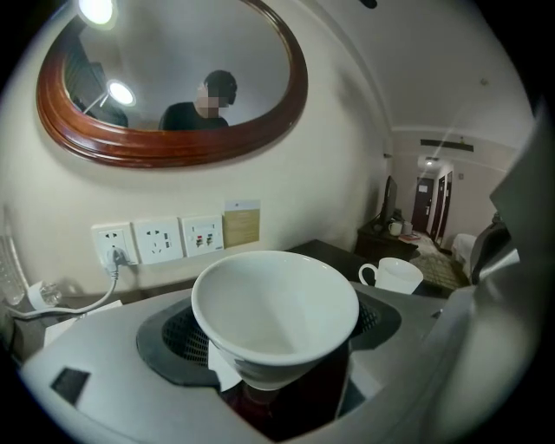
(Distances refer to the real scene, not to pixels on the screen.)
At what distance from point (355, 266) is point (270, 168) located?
14.96 inches

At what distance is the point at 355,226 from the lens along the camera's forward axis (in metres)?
0.945

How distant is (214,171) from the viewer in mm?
262

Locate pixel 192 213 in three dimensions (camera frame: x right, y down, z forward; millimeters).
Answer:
(-170, -13, 251)

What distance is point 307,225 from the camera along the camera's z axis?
0.510m

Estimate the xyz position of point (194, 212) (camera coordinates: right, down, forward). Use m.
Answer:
(-0.167, -0.015, 0.253)

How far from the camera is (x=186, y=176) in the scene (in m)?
0.229

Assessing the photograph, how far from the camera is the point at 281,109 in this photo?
0.310 metres

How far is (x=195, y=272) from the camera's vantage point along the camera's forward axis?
27.1 cm

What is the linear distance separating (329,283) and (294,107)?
475 millimetres

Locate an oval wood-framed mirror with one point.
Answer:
[164,77]

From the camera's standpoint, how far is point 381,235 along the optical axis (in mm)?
881

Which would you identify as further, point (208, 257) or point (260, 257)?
point (208, 257)

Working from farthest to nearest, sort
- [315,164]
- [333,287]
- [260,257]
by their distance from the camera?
[315,164] → [260,257] → [333,287]

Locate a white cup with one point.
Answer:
[275, 308]

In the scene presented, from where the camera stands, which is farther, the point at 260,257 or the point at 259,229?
the point at 259,229

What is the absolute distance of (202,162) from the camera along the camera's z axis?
225 mm

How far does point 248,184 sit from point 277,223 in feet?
0.495

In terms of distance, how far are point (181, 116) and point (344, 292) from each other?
348mm
